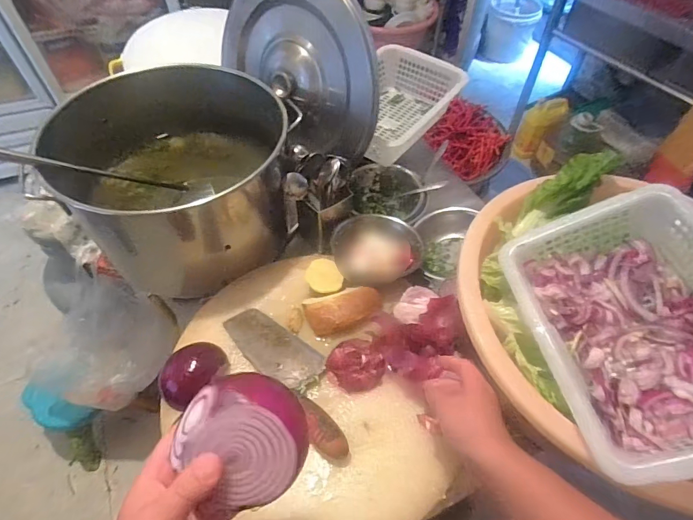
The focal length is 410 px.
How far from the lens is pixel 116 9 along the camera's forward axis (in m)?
1.62

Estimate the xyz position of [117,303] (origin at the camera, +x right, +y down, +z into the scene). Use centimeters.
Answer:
(-54.1, 10.1, 96.0)

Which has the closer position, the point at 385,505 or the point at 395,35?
the point at 385,505

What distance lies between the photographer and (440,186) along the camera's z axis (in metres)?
0.75

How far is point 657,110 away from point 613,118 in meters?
0.20

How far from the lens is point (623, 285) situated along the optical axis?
0.46 meters

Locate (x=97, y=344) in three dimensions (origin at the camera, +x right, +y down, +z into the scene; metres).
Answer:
(-0.584, 0.197, 0.954)

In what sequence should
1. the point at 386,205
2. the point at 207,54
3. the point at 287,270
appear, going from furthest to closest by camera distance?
the point at 207,54, the point at 386,205, the point at 287,270

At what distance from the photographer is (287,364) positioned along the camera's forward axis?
0.55 metres

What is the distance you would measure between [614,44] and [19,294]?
246.2 centimetres

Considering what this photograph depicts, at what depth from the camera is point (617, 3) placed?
149.8 cm

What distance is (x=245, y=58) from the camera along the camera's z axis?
2.343 feet

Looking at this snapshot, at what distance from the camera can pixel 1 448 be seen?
48.88 inches

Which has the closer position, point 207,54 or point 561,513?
point 561,513

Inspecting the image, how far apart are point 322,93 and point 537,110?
1548 mm

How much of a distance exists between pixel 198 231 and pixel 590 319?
52.3 centimetres

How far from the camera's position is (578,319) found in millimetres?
458

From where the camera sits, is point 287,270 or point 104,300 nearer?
point 287,270

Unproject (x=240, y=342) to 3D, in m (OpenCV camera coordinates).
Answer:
(-0.148, 0.116, 0.570)

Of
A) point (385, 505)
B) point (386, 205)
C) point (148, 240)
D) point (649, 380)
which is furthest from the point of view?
point (386, 205)

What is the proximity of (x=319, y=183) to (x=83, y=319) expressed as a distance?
639mm

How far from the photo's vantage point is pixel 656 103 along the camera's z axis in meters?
1.48

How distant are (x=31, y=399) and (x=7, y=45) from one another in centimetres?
136.3
